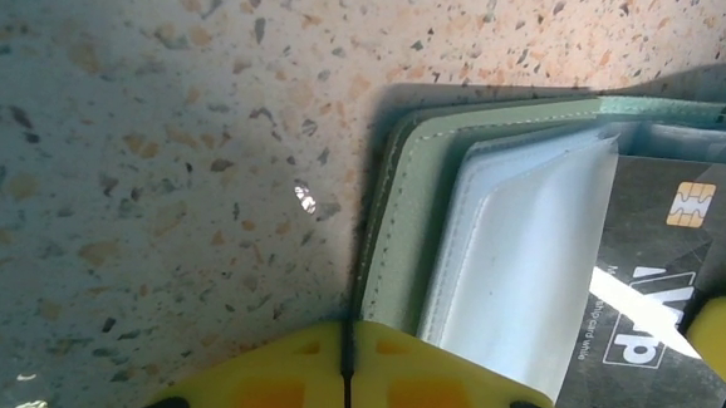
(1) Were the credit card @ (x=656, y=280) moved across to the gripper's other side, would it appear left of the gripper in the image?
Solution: Yes
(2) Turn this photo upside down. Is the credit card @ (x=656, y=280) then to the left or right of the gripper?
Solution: Left
